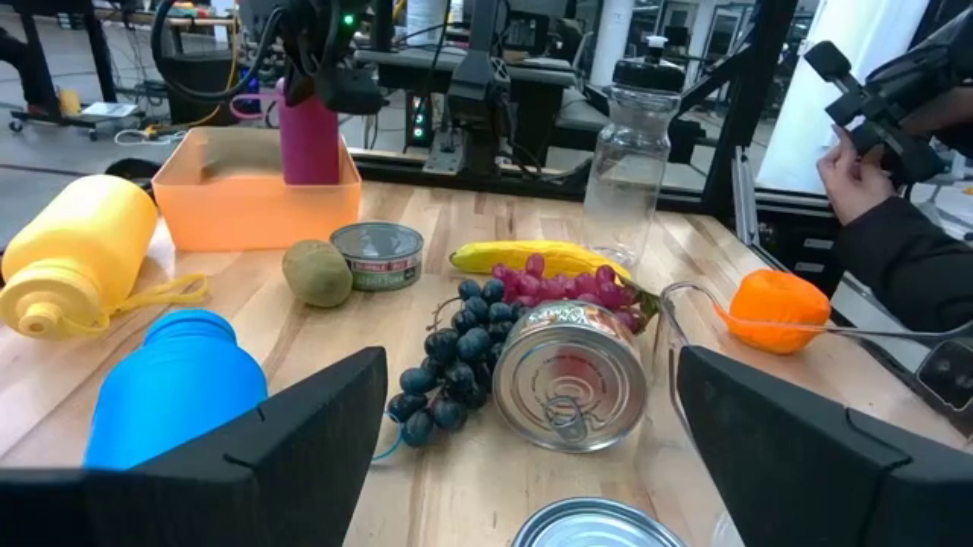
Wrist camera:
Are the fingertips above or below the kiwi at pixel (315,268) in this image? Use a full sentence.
In the image, the fingertips are below the kiwi at pixel (315,268).

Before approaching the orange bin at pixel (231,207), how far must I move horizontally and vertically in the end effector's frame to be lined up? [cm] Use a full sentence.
The sideways and vertical offset from the gripper's axis to the orange bin at pixel (231,207) is 25.4 cm to the left and 3.9 cm down.

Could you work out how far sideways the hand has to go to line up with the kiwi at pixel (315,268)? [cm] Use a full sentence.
For the fingers to line up with the kiwi at pixel (315,268), the hand should shift 15.0 cm to the left.

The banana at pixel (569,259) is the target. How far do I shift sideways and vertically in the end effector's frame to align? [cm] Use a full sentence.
The in-plane displacement from the gripper axis to the banana at pixel (569,259) amounts to 6.3 cm to the right and 8.6 cm down.

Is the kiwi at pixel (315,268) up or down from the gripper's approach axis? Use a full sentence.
In the tool frame, the vertical direction toward the kiwi at pixel (315,268) is down.

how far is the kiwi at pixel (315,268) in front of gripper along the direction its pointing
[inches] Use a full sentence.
The gripper's remaining advance to be level with the kiwi at pixel (315,268) is 10.7 in.

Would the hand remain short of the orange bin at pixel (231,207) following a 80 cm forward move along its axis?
nope

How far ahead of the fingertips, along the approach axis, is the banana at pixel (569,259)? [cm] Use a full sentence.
Along the tool axis, the banana at pixel (569,259) sits beyond the tool tip by 34.8 cm.

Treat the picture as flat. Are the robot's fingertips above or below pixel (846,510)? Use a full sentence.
In the picture, the robot's fingertips are above pixel (846,510).

